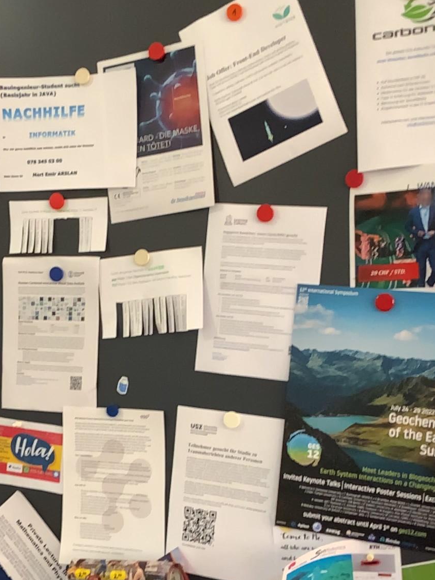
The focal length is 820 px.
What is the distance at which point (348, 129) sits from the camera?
138 centimetres

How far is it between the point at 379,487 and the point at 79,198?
0.75 m

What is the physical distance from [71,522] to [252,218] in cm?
66

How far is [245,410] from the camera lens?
1.42 m

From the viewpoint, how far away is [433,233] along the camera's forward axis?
131 cm

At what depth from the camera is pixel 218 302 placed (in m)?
1.44

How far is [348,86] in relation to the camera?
1.38m

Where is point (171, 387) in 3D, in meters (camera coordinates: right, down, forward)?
(-0.08, 0.17, 1.46)

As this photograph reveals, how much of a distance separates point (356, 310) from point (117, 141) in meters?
0.54

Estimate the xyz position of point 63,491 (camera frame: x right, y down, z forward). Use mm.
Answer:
(-292, 382, 1533)

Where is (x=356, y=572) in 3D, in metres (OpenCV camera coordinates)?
(0.23, 0.46, 1.33)

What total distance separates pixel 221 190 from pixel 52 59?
44 centimetres

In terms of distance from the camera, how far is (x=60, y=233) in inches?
61.2

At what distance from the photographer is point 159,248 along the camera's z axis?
1484 millimetres

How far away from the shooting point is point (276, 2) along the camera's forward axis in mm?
1428

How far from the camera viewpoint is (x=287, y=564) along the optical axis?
136 cm
